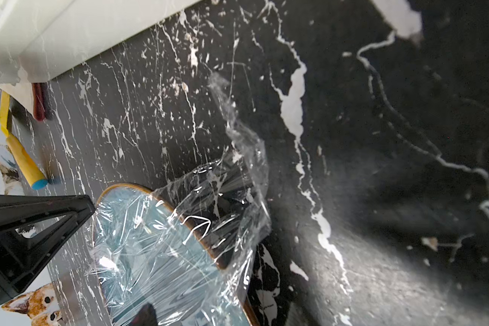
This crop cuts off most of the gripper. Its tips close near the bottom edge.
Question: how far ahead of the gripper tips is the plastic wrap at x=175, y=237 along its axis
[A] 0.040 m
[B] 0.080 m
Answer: B

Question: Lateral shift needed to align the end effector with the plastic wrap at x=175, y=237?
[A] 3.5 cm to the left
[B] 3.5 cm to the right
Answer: A

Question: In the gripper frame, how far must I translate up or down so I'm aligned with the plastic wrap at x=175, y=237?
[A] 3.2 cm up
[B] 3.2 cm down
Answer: B

